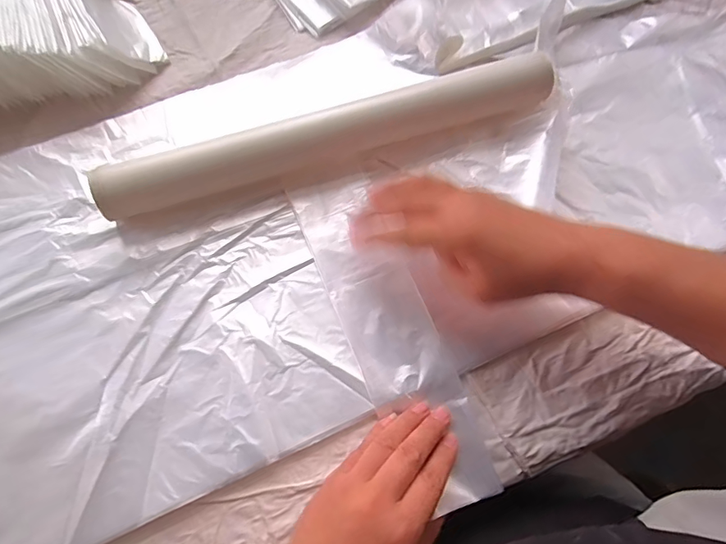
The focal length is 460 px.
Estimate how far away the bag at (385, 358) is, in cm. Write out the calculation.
Edge pixels: (337, 175), (458, 509)
Physical span: about 25.8 cm
Span in pixels = sqrt((458 - 337)^2 + (509 - 175)^2) = 355 px
Depth = focal length * physical span / span in pixels = 460 * 25.8 / 355 = 33.4 cm
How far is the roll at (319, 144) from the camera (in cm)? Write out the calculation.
Edge pixels: (92, 197), (554, 77)
Physical span: about 37.6 cm
Span in pixels = sqrt((554 - 92)^2 + (197 - 77)^2) = 477 px
Depth = focal length * physical span / span in pixels = 460 * 37.6 / 477 = 36.3 cm
